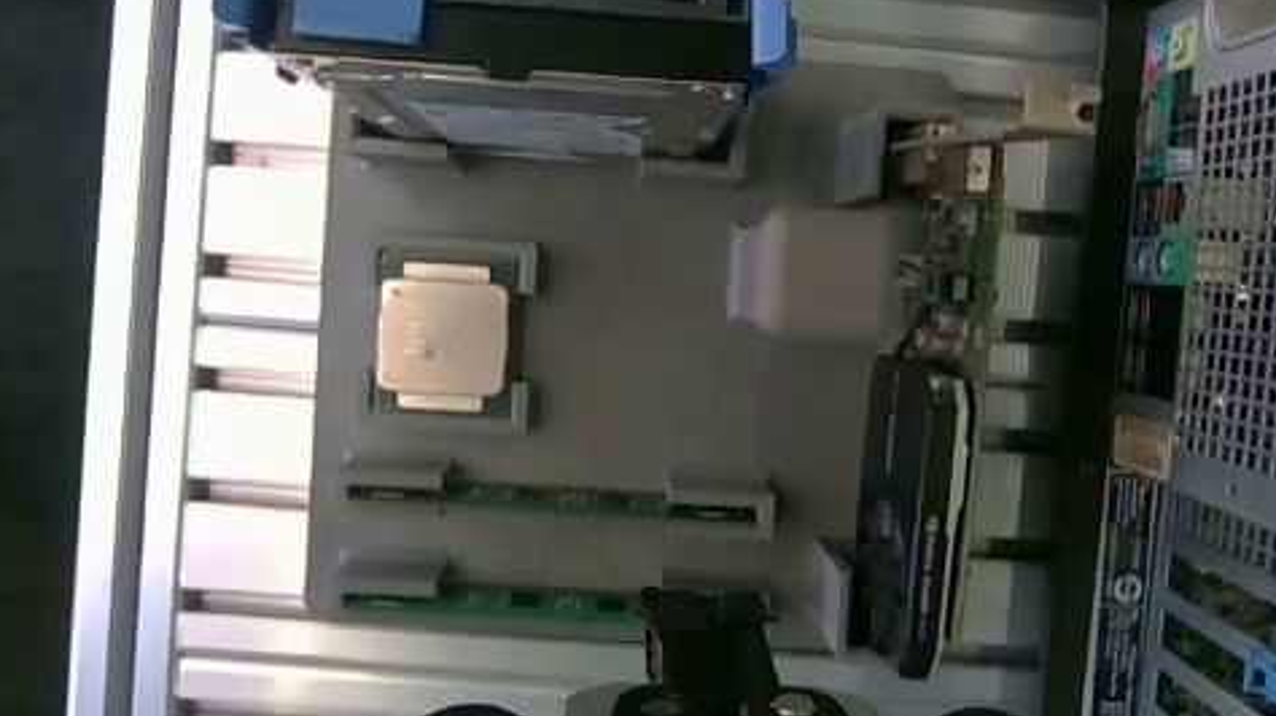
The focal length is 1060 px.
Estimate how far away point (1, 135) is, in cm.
120.2
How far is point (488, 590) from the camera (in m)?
0.36
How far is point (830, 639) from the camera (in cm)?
34.9
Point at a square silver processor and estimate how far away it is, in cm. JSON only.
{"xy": [442, 310], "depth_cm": 35.5}
